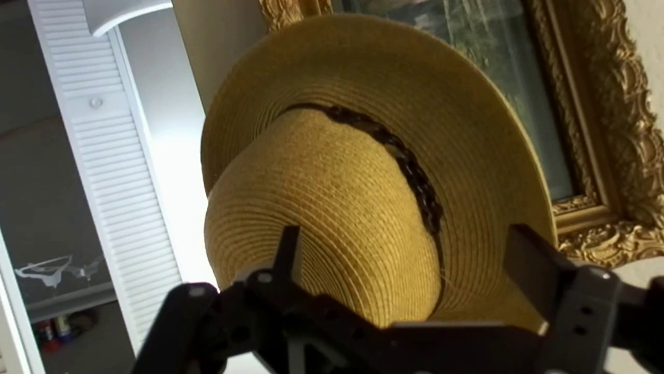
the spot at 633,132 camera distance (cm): 31.9
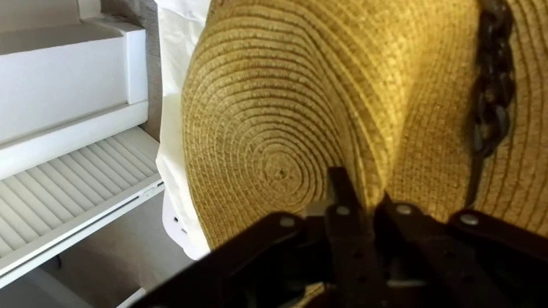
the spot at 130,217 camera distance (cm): 191.2
